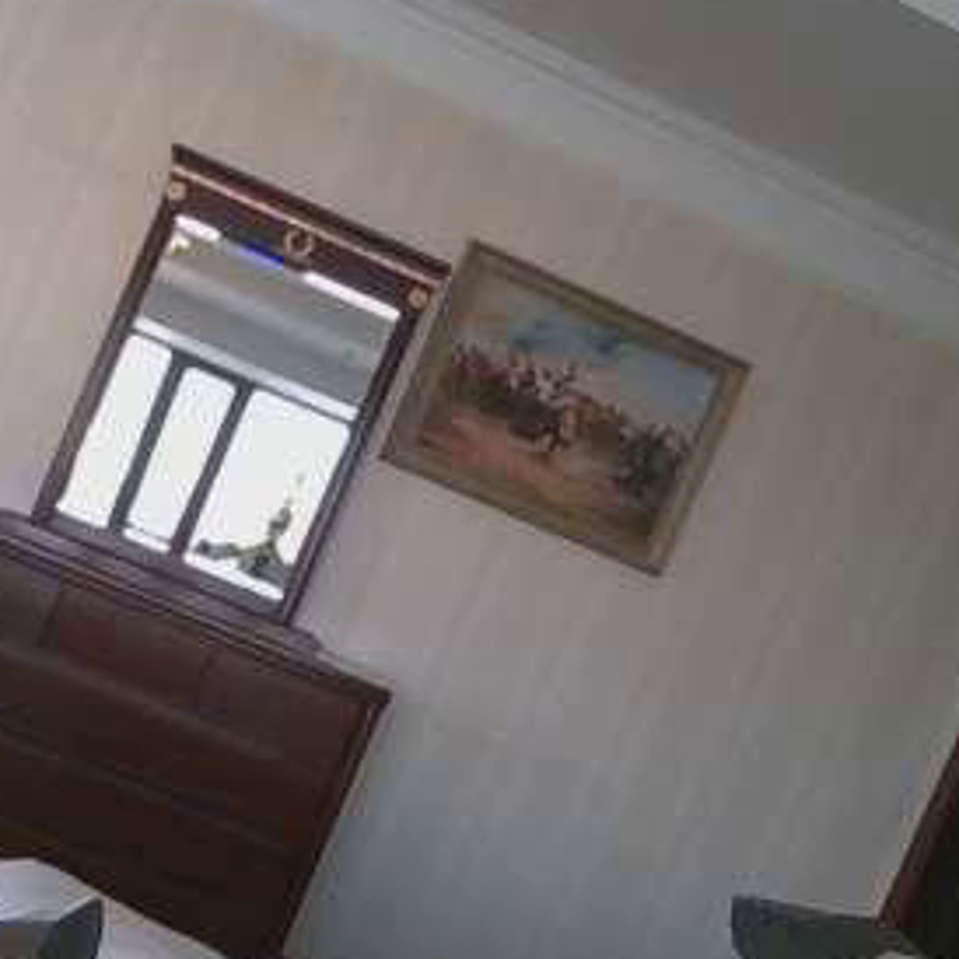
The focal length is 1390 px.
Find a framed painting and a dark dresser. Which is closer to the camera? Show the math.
Framed painting: pixel (561, 407), depth ≈ 352.8 cm
Dark dresser: pixel (96, 750), depth ≈ 301.7 cm
Depths: 301.7 < 352.8
Closer: dark dresser
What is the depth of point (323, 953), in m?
3.578
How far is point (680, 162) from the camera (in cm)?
351.2
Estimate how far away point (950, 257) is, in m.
3.580
